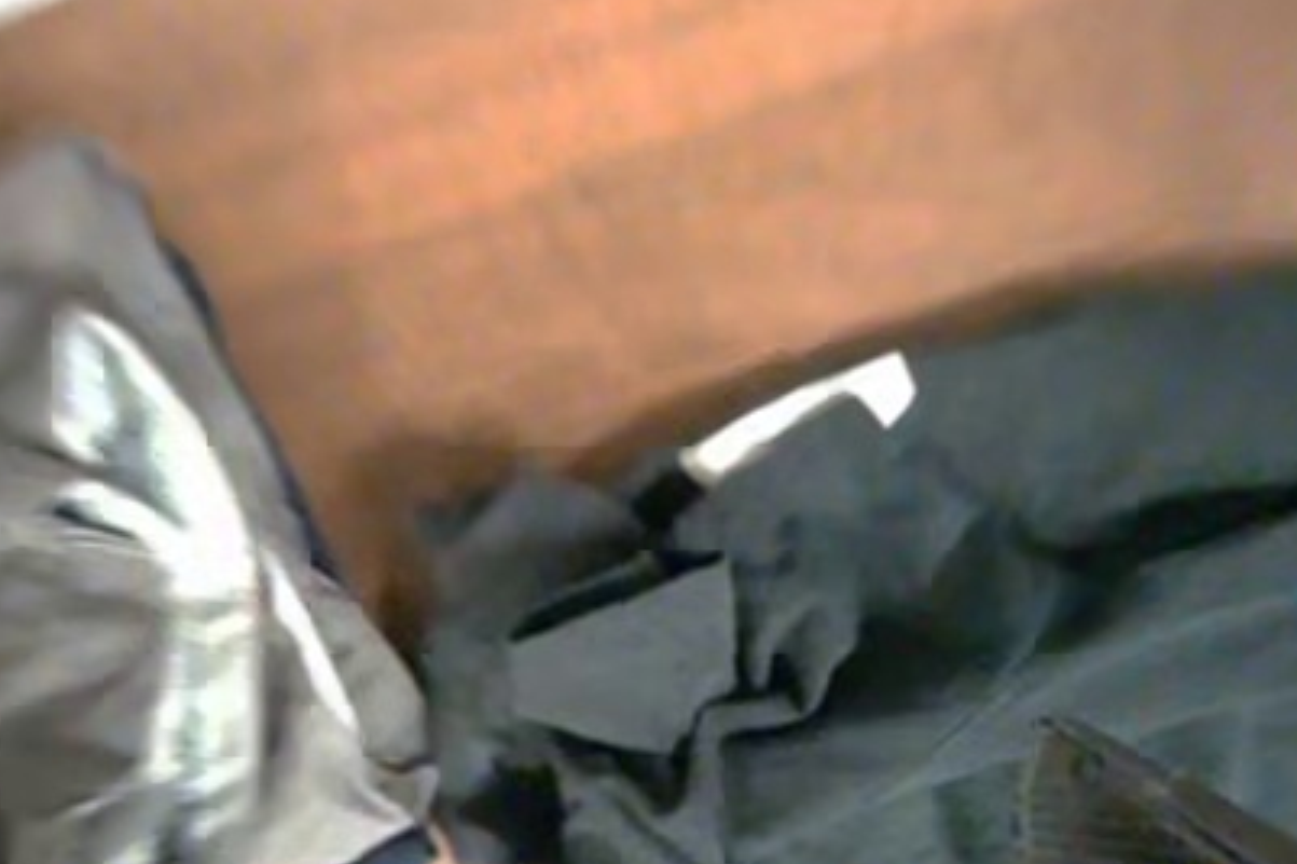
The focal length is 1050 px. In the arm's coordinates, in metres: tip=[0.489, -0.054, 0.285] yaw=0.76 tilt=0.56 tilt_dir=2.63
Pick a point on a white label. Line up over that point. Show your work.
White label: at (797, 415)
Going straight down, the gripper lands at: (658, 576)
Offset right in the image ≈ 0.045 m
Offset up in the image ≈ 0.053 m
Image right, in the arm's axes = (cos(yaw), sin(yaw)) = (cos(0.76), sin(0.76)) = (0.725, 0.689)
Image up, in the arm's axes = (-sin(yaw), cos(yaw)) = (-0.689, 0.725)
Move = offset right × image right + offset up × image up = 0.045 × (0.725, 0.689) + 0.053 × (-0.689, 0.725) = (-0.004, 0.069) m
Goal = tip + move = (0.489, -0.054) + (-0.004, 0.069) = (0.485, 0.015) m
Distance to move = √((-0.004)² + 0.069²) = 0.069 m
Lined up before moving (within 0.02 m)? 0.069 ≥ 0.02, so no
